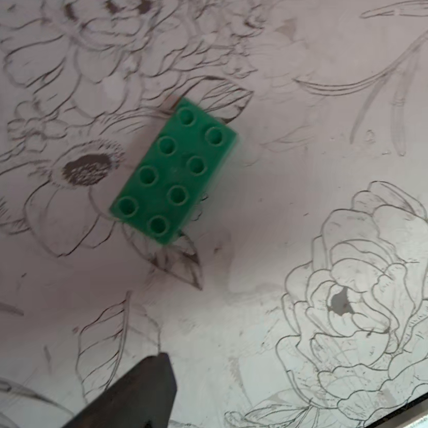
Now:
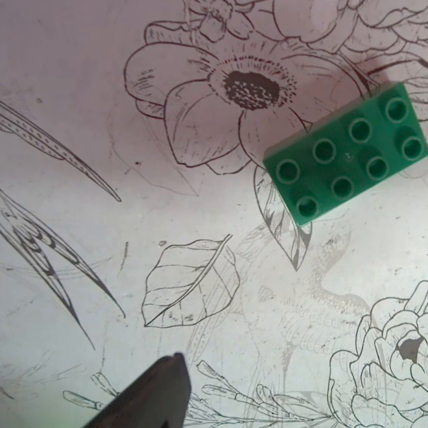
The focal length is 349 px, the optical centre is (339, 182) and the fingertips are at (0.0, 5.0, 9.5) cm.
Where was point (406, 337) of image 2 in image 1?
[330, 295]
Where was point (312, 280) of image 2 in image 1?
[220, 290]
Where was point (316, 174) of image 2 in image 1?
[152, 197]
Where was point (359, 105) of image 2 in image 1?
[162, 129]
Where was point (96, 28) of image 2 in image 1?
out of view
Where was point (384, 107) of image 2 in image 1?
[177, 120]
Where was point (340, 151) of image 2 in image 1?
[162, 170]
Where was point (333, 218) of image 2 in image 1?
[205, 230]
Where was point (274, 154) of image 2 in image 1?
[114, 201]
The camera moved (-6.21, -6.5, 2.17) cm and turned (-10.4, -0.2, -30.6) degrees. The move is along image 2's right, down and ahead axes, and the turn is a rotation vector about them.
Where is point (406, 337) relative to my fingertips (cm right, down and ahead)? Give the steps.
In image 1: (330, 295)
Lens distortion: small
Without the rotation = (330, 295) rotated by (10.4, 0.2, 30.6) degrees = (293, 212)
Parallax in y = 212 - 337 = -125 px
Pixels from centre = 212 - 182 = 30 px
Depth = (focal length · move down - pixels from centre · move ahead) / parallax = (349 · (-6.5) - 30 · 2.17) / (-125) = (-2268.5 - 65.1) / (-125) = -2333.6 / (-125) = 18.7 cm
Right of the camera ≈ 3.6 cm
Down from the camera ≈ 7.8 cm
From the fingertips = (right, down, depth) - fingertips = (3.6, 7.8, 18.7) - (0.0, 5.0, 9.5) = (3.6, 2.8, 9.2) cm
Would closing now pinch that exact spot? no
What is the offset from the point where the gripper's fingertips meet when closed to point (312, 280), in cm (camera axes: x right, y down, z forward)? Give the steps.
In image 1: (220, 290)
Lens distortion: small
Without the rotation = (220, 290) rotated by (10.4, 0.2, 30.6) degrees = (203, 154)
Parallax in y = 154 - 280 = -126 px
Pixels from centre = 154 - 182 = -28 px
Depth = (focal length · move down - pixels from centre · move ahead) / parallax = (349 · (-6.5) - (-28) · 2.17) / (-126) = (-2268.5 - (-60.76)) / (-126) = -2207.74 / (-126) = 17.5 cm
Right of the camera ≈ -1.3 cm
Down from the camera ≈ 4.6 cm
From the fingertips = (right, down, depth) - fingertips = (-1.3, 4.6, 17.5) - (0.0, 5.0, 9.5) = (-1.3, -0.4, 8.0) cm
Would closing now pinch that exact spot? no
